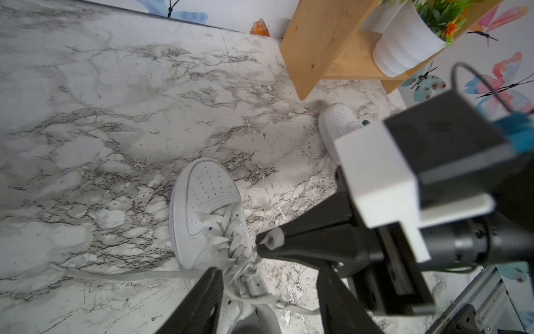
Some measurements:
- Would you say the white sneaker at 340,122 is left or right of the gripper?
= right
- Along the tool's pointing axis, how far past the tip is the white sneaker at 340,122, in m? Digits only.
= 0.336
